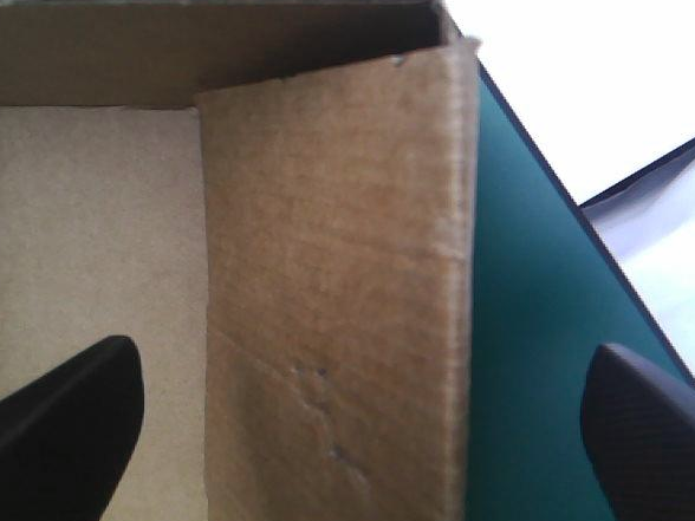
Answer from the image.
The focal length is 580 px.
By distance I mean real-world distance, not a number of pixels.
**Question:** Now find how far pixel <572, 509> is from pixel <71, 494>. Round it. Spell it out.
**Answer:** Seventeen centimetres

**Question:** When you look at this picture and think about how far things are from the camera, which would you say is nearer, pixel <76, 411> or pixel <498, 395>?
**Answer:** Pixel <76, 411>

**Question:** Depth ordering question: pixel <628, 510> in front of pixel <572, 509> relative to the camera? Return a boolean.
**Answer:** True

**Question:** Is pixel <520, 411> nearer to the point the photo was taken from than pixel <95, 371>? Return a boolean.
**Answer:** False

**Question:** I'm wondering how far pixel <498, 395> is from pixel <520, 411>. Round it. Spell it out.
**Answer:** One centimetre

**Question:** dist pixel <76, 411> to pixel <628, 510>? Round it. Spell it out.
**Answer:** Ten centimetres

